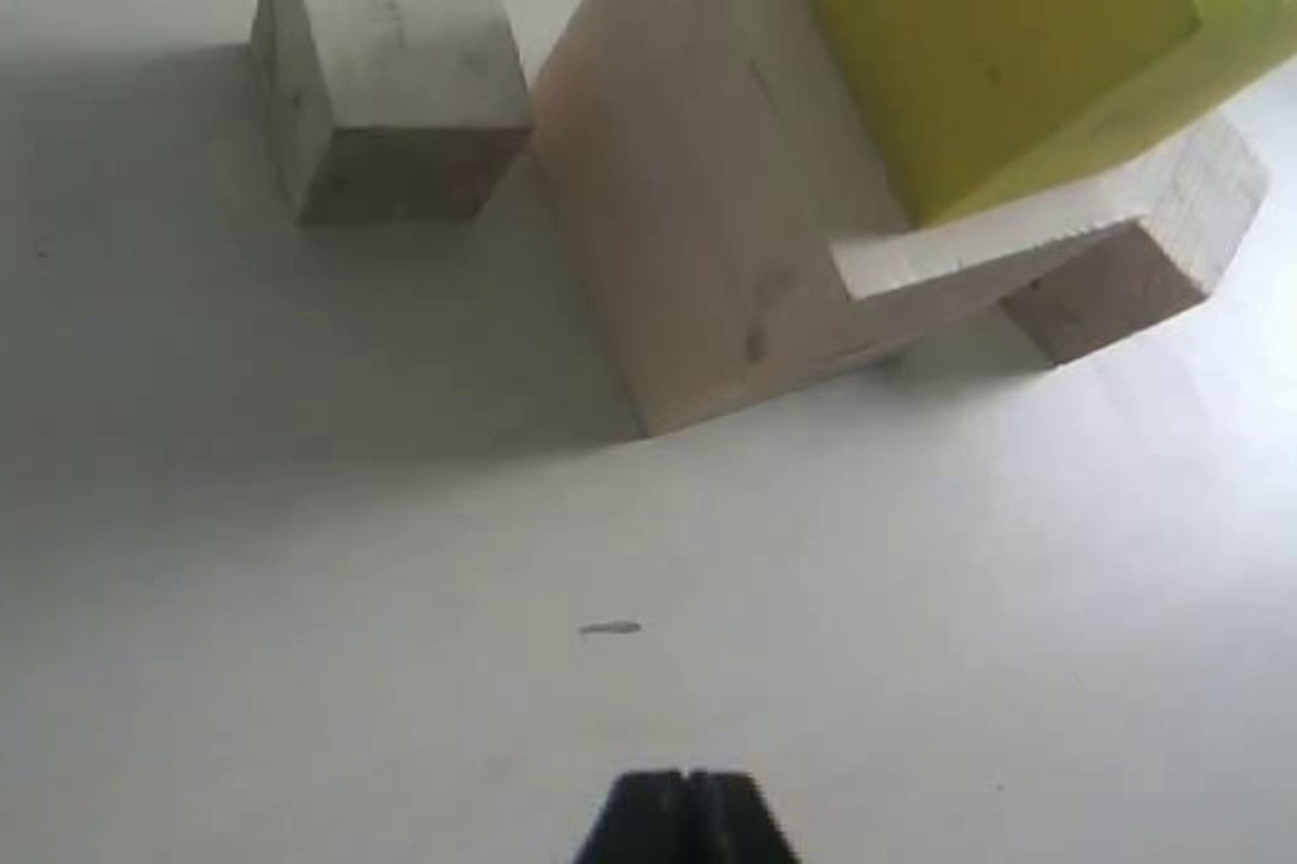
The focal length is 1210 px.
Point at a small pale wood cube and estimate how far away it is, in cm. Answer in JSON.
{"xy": [394, 97], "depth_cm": 21.5}
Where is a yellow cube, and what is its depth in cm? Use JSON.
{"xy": [998, 100], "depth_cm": 17.8}
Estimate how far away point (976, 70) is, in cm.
18.0
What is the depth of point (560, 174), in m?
0.262
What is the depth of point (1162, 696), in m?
0.322
